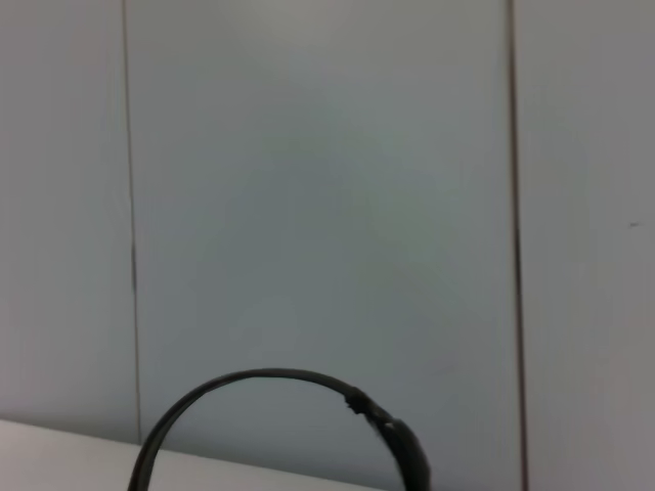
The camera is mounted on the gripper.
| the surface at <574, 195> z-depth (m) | 0.429 |
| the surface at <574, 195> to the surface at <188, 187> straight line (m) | 0.350 |
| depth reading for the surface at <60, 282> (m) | 0.679 |
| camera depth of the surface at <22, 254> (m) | 0.700 |
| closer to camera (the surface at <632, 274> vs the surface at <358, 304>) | surface at <632, 274> |
